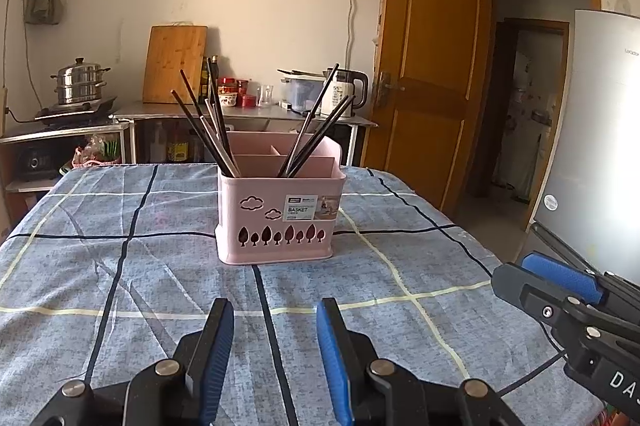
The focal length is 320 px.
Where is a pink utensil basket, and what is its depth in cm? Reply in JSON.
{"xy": [271, 219], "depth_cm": 37.0}
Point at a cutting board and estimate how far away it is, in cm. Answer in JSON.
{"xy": [176, 46], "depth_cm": 142.2}
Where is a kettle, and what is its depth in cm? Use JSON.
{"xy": [346, 79], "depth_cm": 130.0}
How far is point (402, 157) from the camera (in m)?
1.650
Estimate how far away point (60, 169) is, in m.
1.212
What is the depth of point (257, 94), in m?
1.601
